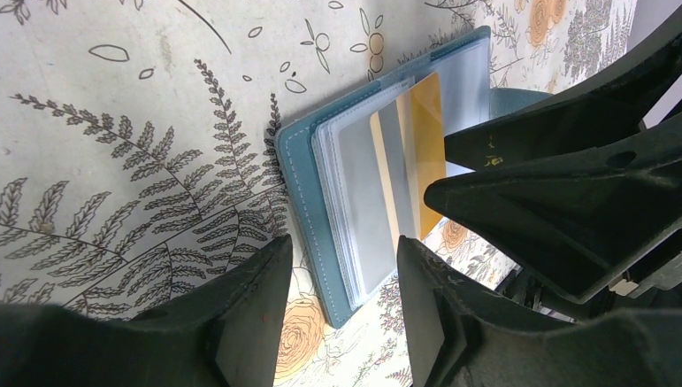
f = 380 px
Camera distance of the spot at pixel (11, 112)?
about 8.6 cm
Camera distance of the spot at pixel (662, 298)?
about 33.9 cm
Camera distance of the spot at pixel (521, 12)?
about 26.1 cm
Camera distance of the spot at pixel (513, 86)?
about 28.0 cm
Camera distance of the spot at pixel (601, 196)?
about 13.7 cm
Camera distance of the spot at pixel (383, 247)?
about 18.5 cm
